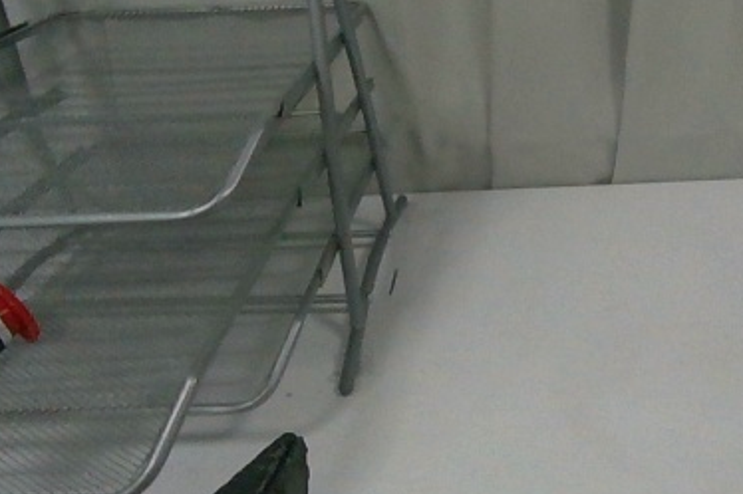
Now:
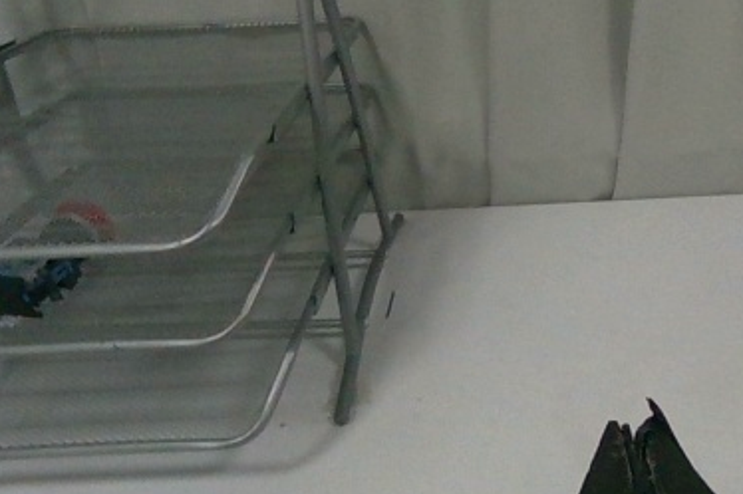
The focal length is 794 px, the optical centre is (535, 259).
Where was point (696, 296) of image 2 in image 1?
[692, 276]
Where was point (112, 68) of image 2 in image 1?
[121, 50]
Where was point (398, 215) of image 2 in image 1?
[401, 197]
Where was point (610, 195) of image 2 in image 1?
[610, 179]
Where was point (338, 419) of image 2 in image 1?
[343, 390]
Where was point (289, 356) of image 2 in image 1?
[295, 326]
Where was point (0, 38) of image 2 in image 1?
[13, 20]
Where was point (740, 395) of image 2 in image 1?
[734, 369]
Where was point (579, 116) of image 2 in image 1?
[579, 100]
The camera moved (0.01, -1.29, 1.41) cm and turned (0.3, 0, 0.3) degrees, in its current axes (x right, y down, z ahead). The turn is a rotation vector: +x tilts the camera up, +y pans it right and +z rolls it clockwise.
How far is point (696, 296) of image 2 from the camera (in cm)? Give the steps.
In image 1: (692, 276)
Lens distortion: small
With the camera's turn undone = (692, 276) rotated by (-0.3, 0, -0.3) degrees = (692, 279)
Disparity in y = 279 - 296 = -17 px
Pixels from centre = 279 - 259 = 20 px
Depth = (focal length * move down - pixels from centre * move ahead) / disparity = (794 * (-1.29) - 20 * 1.41) / (-17) = (-1024.26 - 28.2) / (-17) = -1052.46 / (-17) = 61.9 cm
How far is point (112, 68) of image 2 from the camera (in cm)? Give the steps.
In image 1: (121, 50)
Lens distortion: small
With the camera's turn undone = (121, 50) rotated by (-0.3, 0, -0.3) degrees = (120, 57)
Disparity in y = 57 - 68 = -11 px
Pixels from centre = 57 - 259 = -202 px
Depth = (focal length * move down - pixels from centre * move ahead) / disparity = (794 * (-1.29) - (-202) * 1.41) / (-11) = (-1024.26 - (-284.82)) / (-11) = -739.44 / (-11) = 67.2 cm
